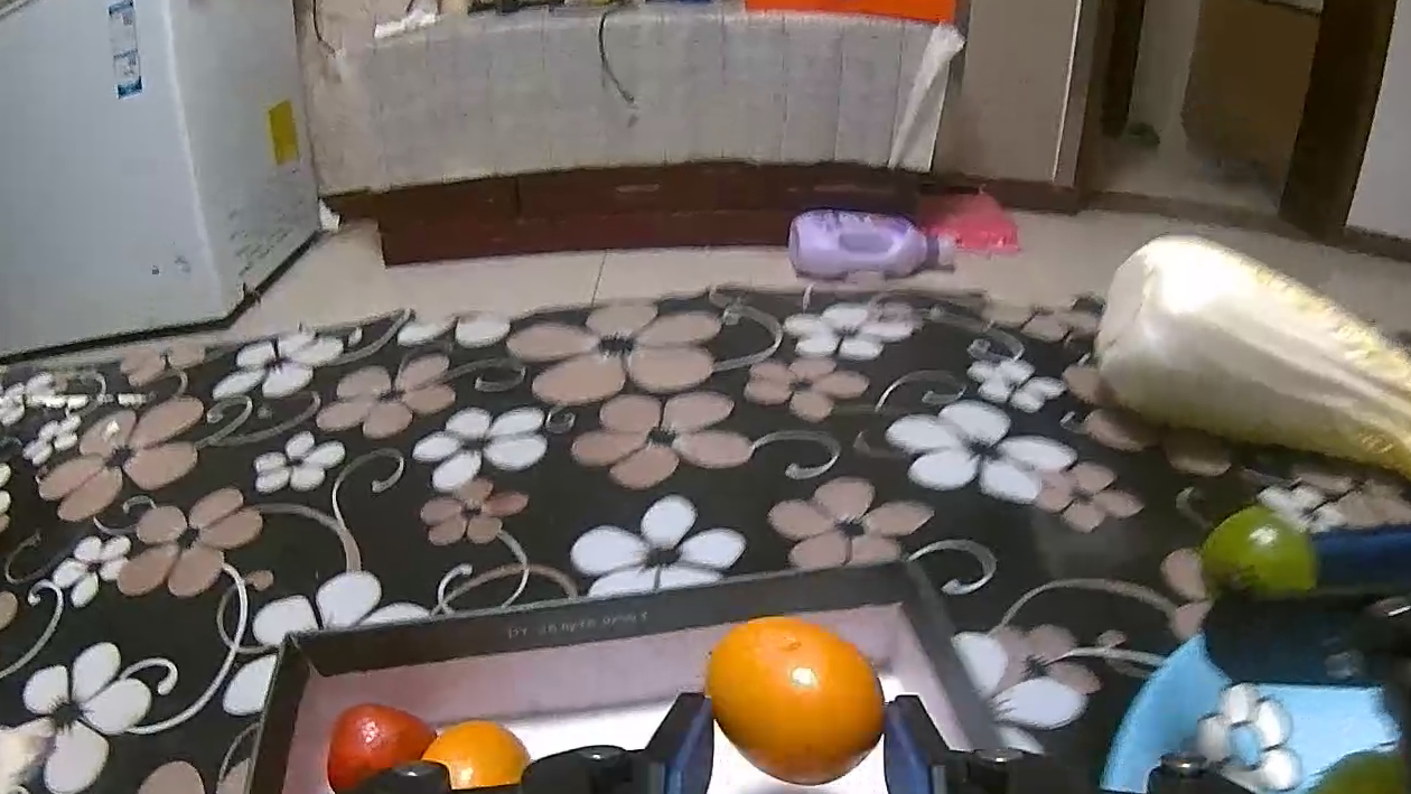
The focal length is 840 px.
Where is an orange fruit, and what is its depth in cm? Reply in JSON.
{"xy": [799, 699], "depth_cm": 15.2}
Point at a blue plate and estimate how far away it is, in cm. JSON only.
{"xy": [1252, 749], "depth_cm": 21.9}
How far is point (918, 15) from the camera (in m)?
1.40
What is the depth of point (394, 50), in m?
1.31
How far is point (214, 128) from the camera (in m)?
1.24
